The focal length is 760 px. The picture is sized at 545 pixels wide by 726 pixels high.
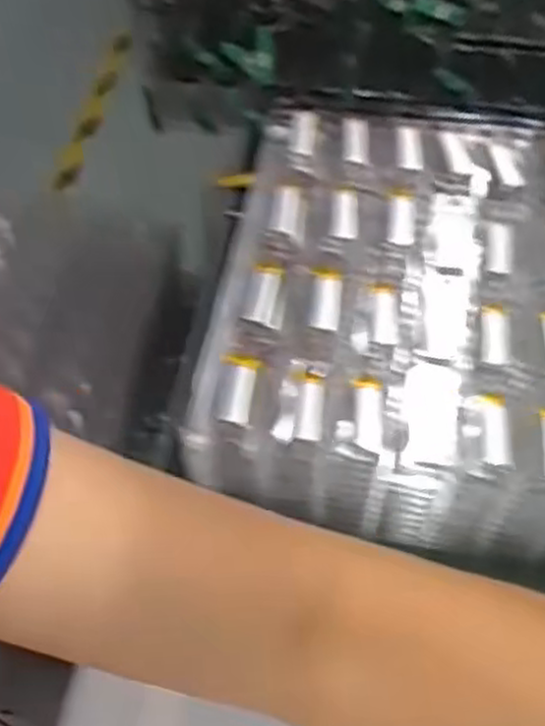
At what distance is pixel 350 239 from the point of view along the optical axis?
432 millimetres

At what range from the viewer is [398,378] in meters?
0.388

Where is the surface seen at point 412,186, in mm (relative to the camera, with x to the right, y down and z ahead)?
(82, -96, 466)

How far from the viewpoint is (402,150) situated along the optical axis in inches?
18.16

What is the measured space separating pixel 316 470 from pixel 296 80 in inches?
12.55

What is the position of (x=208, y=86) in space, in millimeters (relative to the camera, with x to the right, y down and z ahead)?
(-44, -185, 589)

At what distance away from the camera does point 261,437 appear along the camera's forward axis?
1.188ft

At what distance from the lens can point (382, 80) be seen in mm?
563

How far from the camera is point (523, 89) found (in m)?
0.562

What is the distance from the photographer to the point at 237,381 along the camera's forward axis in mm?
375

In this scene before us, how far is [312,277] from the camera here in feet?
1.349

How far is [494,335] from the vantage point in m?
0.397

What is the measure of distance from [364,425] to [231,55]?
30.2 cm

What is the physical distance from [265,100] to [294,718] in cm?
44.5

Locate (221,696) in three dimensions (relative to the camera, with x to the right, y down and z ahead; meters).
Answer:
(-0.018, 0.118, 0.250)
